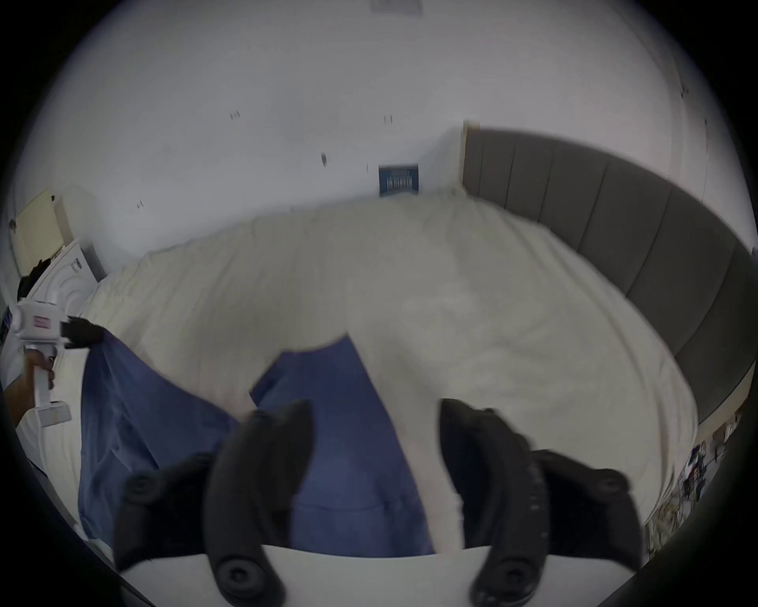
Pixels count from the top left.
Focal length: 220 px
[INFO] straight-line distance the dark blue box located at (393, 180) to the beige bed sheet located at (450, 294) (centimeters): 75.1
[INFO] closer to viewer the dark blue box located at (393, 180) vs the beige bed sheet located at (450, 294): beige bed sheet
